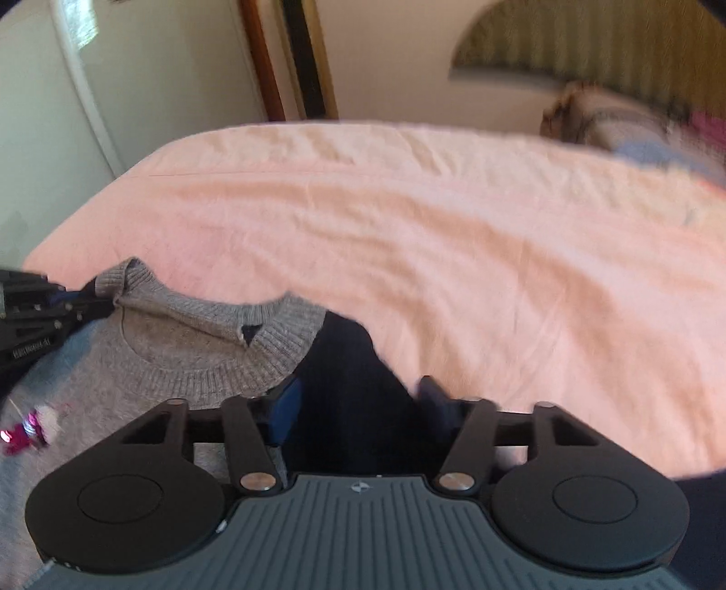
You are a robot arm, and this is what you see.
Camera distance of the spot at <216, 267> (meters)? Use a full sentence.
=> The spot at <216, 267> is at a depth of 0.243 m.
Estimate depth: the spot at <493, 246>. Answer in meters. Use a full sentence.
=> From where the picture was taken, the spot at <493, 246> is about 0.211 m away.
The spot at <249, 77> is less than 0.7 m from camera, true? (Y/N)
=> N
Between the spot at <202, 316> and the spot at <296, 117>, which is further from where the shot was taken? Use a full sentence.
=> Checking the spot at <296, 117> against the spot at <202, 316>, the farther from the camera turns out to be the spot at <296, 117>.
